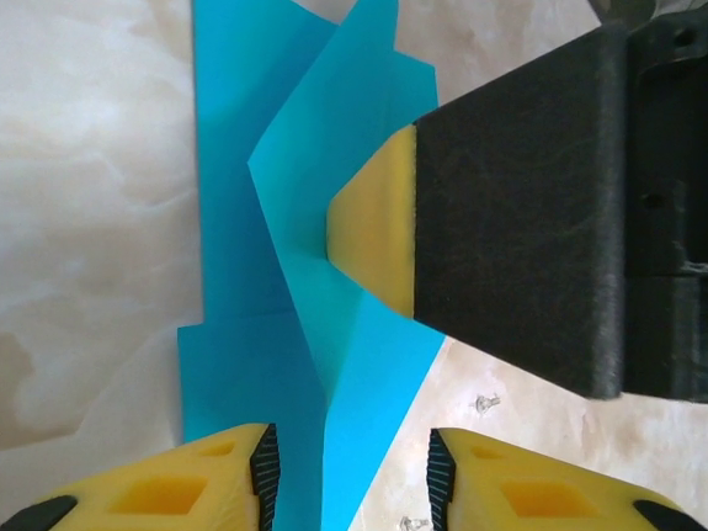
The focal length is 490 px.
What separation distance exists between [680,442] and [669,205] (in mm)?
281

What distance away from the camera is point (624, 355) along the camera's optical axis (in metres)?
0.079

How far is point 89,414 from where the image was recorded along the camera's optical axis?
0.103 meters

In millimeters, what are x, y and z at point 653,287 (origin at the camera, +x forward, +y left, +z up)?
(77, -48, -4)

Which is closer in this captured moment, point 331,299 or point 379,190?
point 379,190

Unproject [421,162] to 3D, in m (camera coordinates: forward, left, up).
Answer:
(0.088, -0.012, 0.019)

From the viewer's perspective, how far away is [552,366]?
76mm

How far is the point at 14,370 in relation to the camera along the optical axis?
96 mm

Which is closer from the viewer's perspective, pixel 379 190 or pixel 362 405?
pixel 379 190

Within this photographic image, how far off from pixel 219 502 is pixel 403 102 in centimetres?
15.1

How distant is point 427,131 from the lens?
8.8 cm

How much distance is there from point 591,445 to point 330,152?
187mm

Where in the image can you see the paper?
(241, 219)

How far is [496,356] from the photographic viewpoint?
81 millimetres

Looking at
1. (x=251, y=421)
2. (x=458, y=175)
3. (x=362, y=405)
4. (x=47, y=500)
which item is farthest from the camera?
(x=362, y=405)

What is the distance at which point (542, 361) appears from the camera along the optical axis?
77 mm

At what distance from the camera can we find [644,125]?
0.080 m

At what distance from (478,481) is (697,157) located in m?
0.061
